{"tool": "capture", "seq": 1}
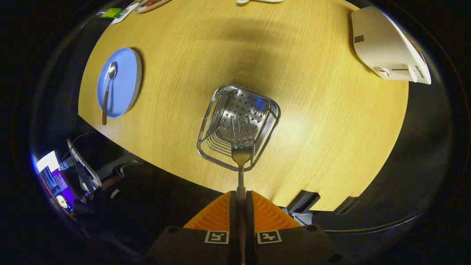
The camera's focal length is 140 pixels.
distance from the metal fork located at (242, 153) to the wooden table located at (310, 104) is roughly 0.16 meters
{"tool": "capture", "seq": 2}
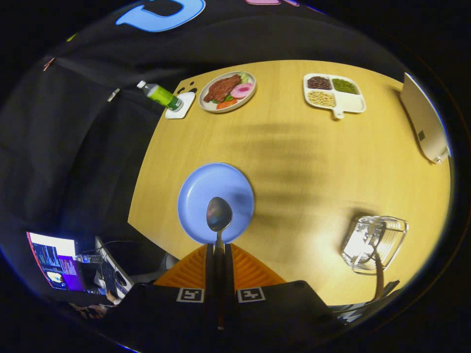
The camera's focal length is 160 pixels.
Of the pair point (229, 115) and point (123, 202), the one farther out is point (123, 202).
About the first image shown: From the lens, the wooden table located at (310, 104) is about 0.23 meters away.
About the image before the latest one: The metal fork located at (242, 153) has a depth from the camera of 0.16 meters.
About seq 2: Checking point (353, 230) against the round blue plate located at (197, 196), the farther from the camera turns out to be the round blue plate located at (197, 196).
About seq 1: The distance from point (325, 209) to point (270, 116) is 0.34 meters.
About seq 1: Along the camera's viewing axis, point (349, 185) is 0.25 meters out.
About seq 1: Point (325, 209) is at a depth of 0.29 meters.
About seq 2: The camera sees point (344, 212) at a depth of 0.25 meters.
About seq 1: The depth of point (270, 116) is 0.23 meters.
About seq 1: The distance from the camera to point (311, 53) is 0.20 meters.
